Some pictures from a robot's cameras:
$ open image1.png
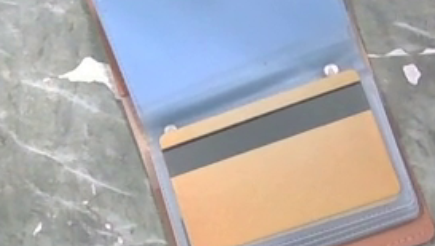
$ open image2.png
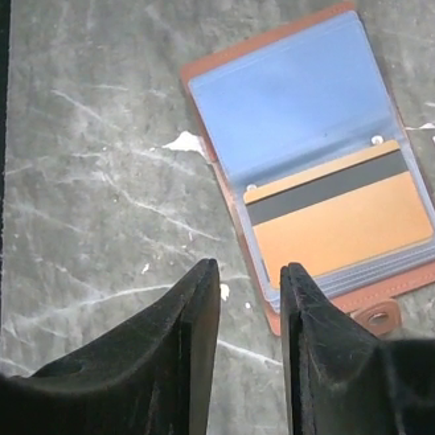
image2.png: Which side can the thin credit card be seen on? Right.
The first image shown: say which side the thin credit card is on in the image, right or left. Right.
